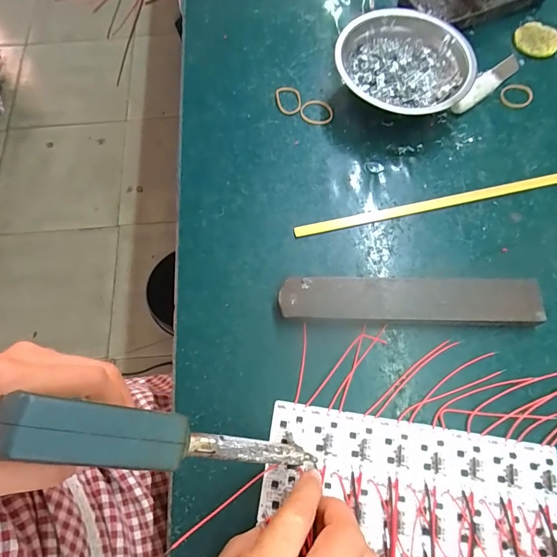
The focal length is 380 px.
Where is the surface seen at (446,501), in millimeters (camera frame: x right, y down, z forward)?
(115, 152, 263)

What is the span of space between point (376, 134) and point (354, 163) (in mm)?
42

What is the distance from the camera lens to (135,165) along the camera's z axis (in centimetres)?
125.5

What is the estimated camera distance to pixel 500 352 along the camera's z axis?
300mm

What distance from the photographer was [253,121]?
14.88 inches

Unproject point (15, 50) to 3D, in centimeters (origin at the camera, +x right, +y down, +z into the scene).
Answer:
(-96.6, -83.7, 141.0)

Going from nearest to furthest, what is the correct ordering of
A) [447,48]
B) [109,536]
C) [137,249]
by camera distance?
[109,536], [447,48], [137,249]

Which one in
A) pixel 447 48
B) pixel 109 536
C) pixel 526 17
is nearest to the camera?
pixel 109 536

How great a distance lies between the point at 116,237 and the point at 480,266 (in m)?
1.06

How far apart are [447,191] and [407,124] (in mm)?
80

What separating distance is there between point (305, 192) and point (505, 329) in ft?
0.66

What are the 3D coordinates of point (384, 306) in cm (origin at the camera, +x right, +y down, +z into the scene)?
(8.3, 2.2, 29.8)

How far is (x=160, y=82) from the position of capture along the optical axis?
1279mm

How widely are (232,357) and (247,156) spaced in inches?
7.43

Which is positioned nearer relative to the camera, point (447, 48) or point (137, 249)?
point (447, 48)

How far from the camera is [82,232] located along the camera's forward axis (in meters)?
1.17

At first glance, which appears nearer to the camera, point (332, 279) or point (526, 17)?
point (332, 279)

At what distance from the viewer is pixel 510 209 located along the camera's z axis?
0.34 m

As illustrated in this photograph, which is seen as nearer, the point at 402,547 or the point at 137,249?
the point at 402,547

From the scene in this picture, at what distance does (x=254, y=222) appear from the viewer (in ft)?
1.11

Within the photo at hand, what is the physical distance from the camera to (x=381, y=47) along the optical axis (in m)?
0.39

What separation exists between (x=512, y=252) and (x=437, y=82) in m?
0.18

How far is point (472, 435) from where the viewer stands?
0.910ft
